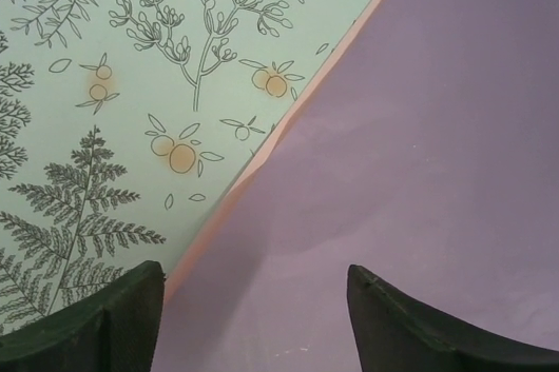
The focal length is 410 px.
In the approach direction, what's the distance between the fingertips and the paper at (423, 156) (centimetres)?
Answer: 8.5 centimetres
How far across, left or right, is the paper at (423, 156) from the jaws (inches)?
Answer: right by 3.5 inches
